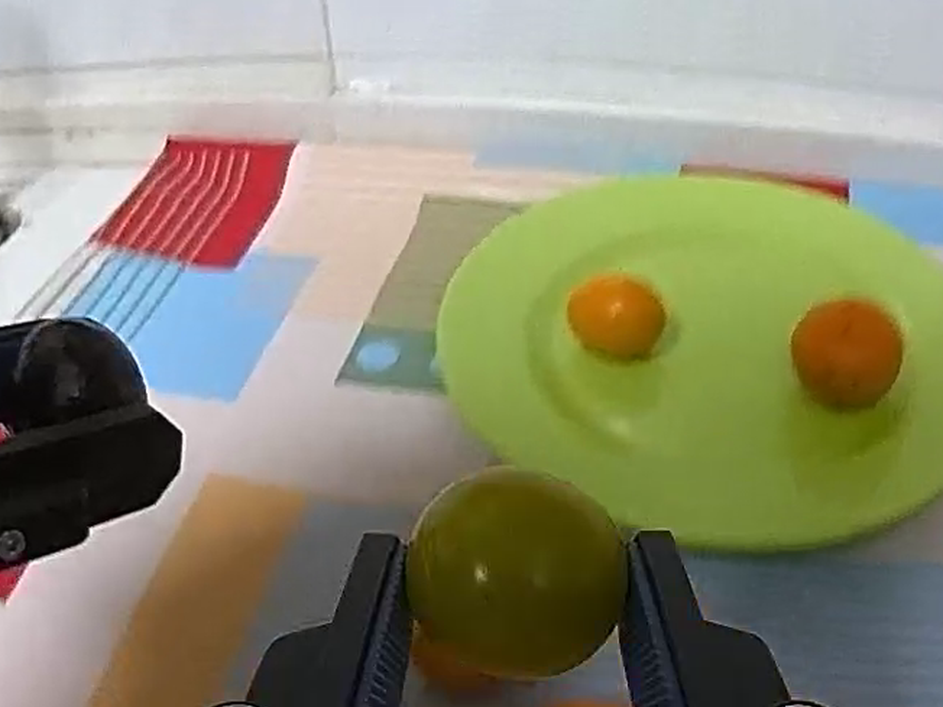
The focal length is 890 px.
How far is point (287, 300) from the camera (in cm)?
38.9
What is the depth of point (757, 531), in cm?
25.9
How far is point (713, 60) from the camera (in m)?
0.42
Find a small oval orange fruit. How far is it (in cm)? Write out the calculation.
Location: (843, 346)
Edge pixels: (840, 300), (856, 409)
Size in pixels = √((856 - 840)² + (409 - 300)²) = 110 px
Real size ≈ 3.9 cm
Depth = focal length × real size / size in pixels = 890 × 3.9 / 110 = 31.6 cm
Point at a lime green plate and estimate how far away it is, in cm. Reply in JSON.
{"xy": [706, 437], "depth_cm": 31.0}
